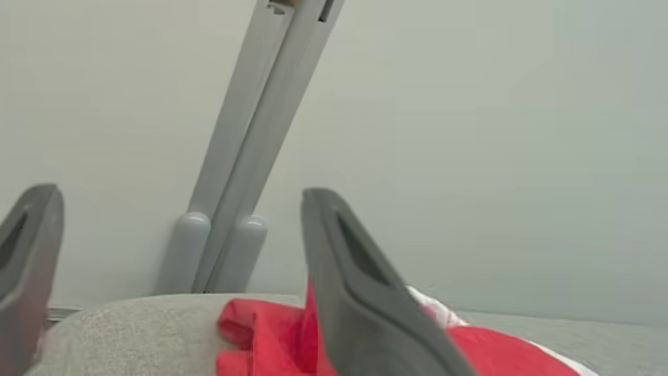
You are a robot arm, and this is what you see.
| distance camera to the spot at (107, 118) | 53.9 centimetres |
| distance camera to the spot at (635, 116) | 79.1 centimetres |
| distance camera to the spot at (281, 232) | 70.1 centimetres |
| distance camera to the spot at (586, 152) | 79.7 centimetres |
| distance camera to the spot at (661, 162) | 85.4 centimetres |
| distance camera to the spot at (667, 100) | 79.4 centimetres |
